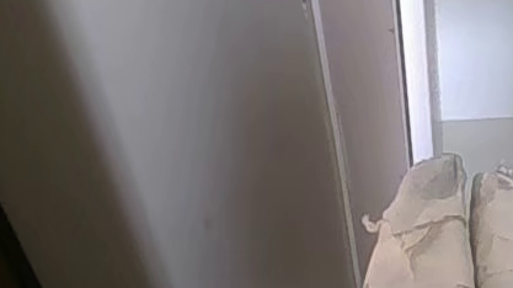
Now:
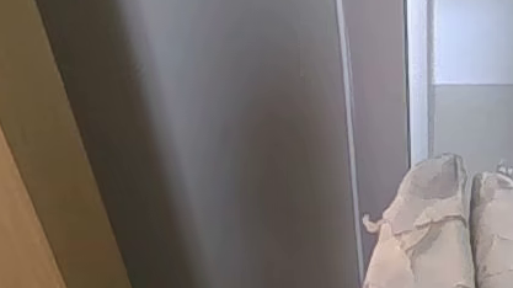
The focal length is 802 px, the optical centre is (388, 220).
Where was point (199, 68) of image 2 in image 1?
[174, 154]
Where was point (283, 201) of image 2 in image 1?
[278, 287]
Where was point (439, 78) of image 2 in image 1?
[446, 115]
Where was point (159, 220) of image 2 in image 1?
out of view
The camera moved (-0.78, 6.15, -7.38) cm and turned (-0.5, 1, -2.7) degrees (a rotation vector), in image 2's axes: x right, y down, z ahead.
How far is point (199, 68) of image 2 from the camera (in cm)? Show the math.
Match in image 1: (174, 154)
Lens distortion: small
Without the rotation = (174, 154) rotated by (0.5, -1, 2.7) degrees = (162, 136)
Disparity in y = 136 − 68 = 68 px
Pixels from centre = 136 − 220 = -84 px
Depth = (focal length × move down − pixels from centre × move ahead) ÷ disparity = (802 × 6.15 − (-84) × (-7.38)) ÷ 68 = (4932.3 − 619.92) ÷ 68 = 4312.38 ÷ 68 = 63.4 cm
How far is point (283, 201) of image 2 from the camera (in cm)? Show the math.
Match in image 1: (278, 287)
Lens distortion: small
Without the rotation = (278, 287) rotated by (0.5, -1, 2.7) degrees = (261, 275)
Disparity in y = 275 − 201 = 74 px
Pixels from centre = 275 − 220 = 55 px
Depth = (focal length × move down − pixels from centre × move ahead) ÷ disparity = (802 × 6.15 − 55 × (-7.38)) ÷ 74 = (4932.3 − (-405.9)) ÷ 74 = 5338.2 ÷ 74 = 72.1 cm
